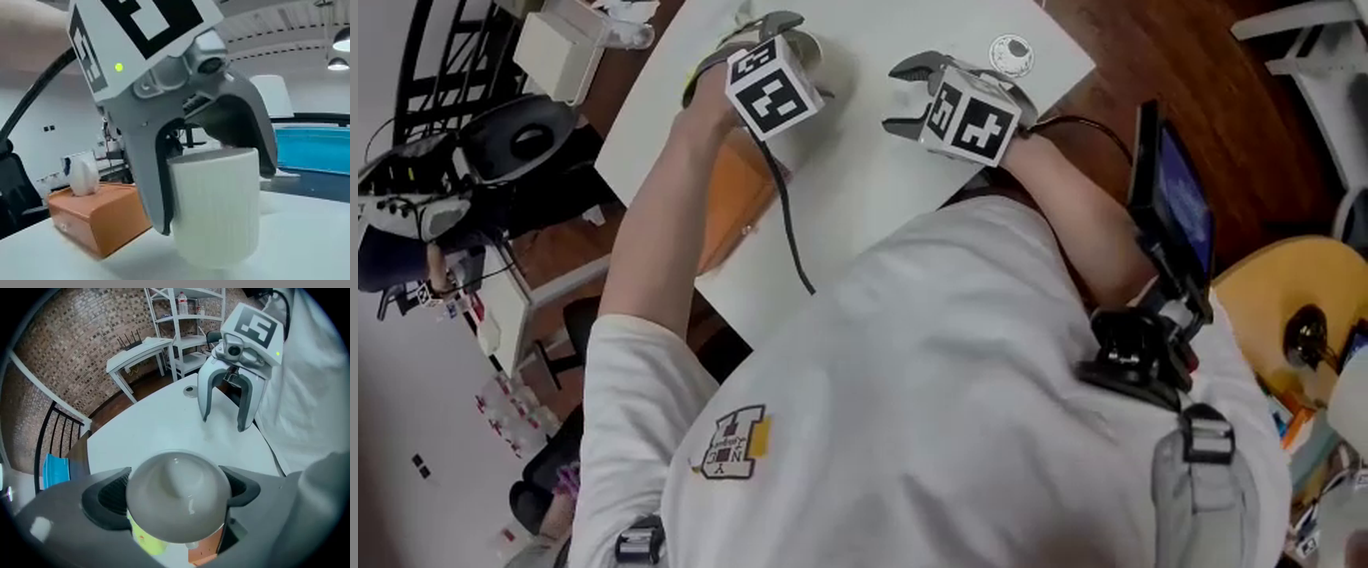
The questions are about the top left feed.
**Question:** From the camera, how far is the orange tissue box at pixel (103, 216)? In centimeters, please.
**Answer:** About 26.9 cm.

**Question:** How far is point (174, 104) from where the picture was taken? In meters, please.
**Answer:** I'd say 0.149 m.

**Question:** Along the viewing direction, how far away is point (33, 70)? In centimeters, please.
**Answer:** Maybe 326.4 cm.

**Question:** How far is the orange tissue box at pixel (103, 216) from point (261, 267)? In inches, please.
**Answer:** Straight line: 9.6 in.

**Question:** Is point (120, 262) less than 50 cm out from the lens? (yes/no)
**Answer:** yes

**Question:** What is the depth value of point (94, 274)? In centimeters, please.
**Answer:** Close to 22.3 cm.

